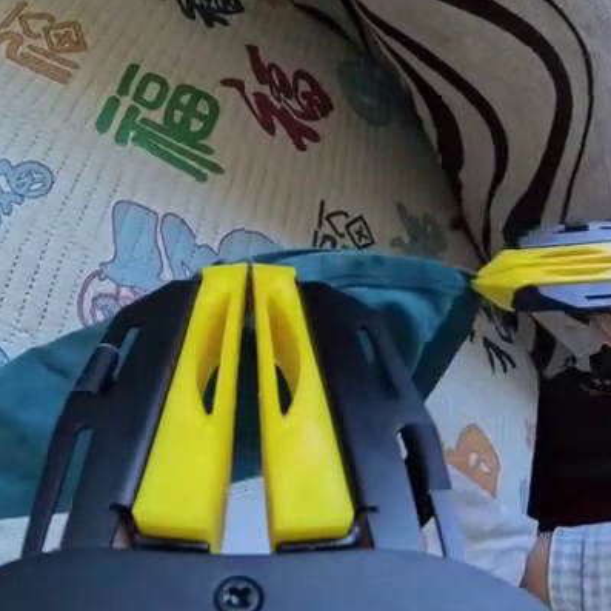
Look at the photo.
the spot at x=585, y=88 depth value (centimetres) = 28.5
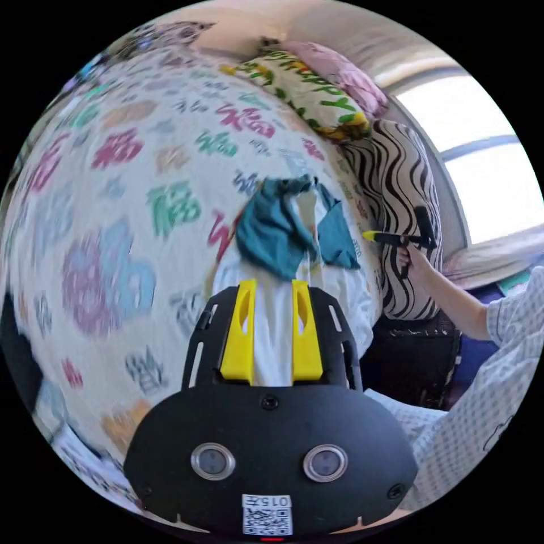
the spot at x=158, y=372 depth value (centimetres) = 19.0
